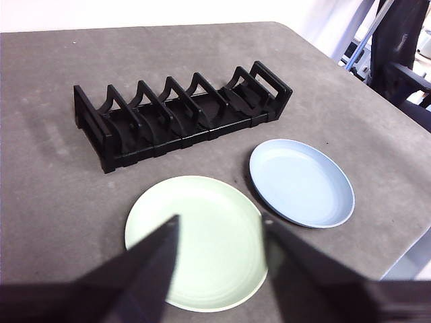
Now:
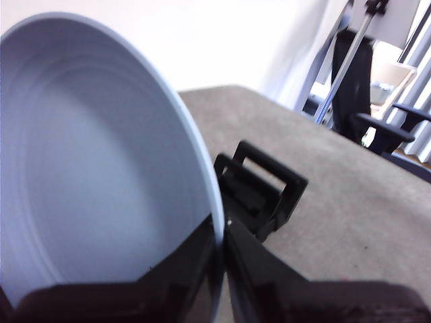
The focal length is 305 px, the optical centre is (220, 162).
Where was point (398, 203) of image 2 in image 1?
[372, 126]
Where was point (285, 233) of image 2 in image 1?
[273, 124]
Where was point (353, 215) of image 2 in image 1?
[329, 125]
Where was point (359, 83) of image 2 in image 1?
[407, 34]
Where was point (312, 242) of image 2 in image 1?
[289, 132]
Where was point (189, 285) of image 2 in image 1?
on the gripper
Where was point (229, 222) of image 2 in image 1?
on the gripper
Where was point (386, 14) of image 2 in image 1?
out of view
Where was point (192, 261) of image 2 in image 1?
on the gripper
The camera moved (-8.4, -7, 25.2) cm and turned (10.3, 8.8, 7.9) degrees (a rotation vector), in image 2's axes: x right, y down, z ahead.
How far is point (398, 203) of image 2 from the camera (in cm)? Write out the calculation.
Same point in image 1: (372, 126)
Lens distortion: small
Without the rotation = (372, 126) rotated by (-10.3, -8.8, -7.9) degrees = (314, 165)
Disparity in x = 314 - 398 = -84 px
Pixels from centre = 314 - 220 = 94 px
Depth = (focal length * move right - pixels from centre * move ahead) / disparity = (305 * (-8.4) - 94 * 25.2) / (-84) = (-2562 - 2368.8) / (-84) = -4930.8 / (-84) = 58.7 cm
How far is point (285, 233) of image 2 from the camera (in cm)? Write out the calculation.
Same point in image 1: (273, 124)
Lens distortion: small
Without the rotation = (273, 124) rotated by (-10.3, -8.8, -7.9) degrees = (224, 176)
Disparity in x = 224 - 285 = -61 px
Pixels from centre = 224 - 220 = 4 px
Depth = (focal length * move right - pixels from centre * move ahead) / disparity = (305 * (-8.4) - 4 * 25.2) / (-61) = (-2562 - 100.8) / (-61) = -2662.8 / (-61) = 43.7 cm
